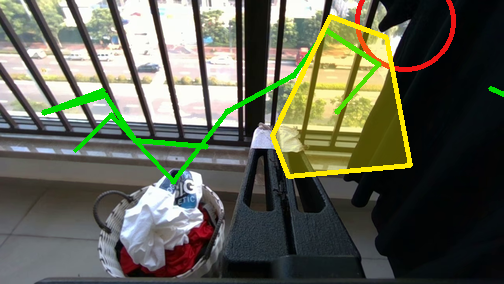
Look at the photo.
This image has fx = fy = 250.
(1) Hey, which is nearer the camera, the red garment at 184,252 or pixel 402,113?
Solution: pixel 402,113
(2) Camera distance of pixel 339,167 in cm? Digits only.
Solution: 101.9
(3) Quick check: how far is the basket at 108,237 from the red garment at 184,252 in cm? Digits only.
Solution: 26.9
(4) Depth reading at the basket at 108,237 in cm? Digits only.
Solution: 76.5
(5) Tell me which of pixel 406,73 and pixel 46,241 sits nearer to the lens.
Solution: pixel 406,73
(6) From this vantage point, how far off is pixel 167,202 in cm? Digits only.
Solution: 69.3
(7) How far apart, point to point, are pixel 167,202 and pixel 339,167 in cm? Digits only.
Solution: 66.7
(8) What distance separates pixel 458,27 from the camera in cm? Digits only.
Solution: 31.0
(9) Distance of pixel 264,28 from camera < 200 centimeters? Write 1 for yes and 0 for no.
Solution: 1
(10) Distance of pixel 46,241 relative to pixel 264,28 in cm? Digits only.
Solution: 120.0
